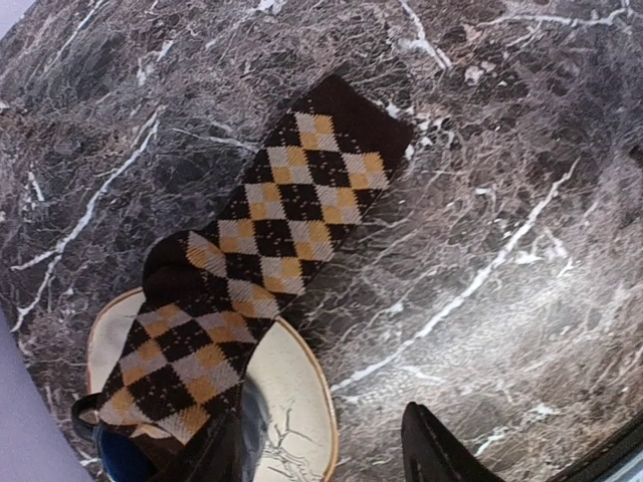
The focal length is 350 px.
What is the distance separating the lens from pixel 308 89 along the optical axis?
0.710 feet

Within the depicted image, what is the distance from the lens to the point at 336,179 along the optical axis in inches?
8.33

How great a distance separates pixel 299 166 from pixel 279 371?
13.1cm

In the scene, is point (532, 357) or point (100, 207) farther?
point (100, 207)

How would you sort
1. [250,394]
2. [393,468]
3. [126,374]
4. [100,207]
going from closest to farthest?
[126,374], [250,394], [393,468], [100,207]

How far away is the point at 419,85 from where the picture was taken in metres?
0.207

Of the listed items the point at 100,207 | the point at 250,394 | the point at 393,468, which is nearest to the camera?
the point at 250,394

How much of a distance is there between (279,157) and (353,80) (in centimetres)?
7.3

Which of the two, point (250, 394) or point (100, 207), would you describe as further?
point (100, 207)

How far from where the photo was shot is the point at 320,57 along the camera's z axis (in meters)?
0.214

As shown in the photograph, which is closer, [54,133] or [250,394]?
[250,394]

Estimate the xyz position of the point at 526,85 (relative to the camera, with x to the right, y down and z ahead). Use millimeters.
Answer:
(153, -112, 197)

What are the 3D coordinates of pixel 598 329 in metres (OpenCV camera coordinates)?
(0.218, 0.067, 0.195)

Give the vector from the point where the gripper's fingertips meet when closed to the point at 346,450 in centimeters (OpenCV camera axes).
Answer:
(2.2, 10.2, 13.2)

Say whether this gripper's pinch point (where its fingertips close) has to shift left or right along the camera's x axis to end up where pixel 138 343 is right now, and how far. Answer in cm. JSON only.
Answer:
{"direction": "left", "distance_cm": 9.5}

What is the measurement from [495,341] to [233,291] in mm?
176

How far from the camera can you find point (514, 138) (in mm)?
200

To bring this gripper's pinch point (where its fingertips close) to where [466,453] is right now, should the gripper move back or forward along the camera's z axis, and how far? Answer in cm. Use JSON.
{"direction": "back", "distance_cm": 3.0}

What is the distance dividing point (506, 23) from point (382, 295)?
0.225 metres

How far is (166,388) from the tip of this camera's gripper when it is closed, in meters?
0.087

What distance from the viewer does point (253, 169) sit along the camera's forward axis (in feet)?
0.711

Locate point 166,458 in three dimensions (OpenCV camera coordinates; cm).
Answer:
(-8.4, 12.4, 15.9)

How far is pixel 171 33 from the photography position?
0.227 m

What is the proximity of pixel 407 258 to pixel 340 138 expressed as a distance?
87 mm

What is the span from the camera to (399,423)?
0.713 ft

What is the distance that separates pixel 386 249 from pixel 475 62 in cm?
14.7

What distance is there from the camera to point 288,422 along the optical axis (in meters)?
0.216
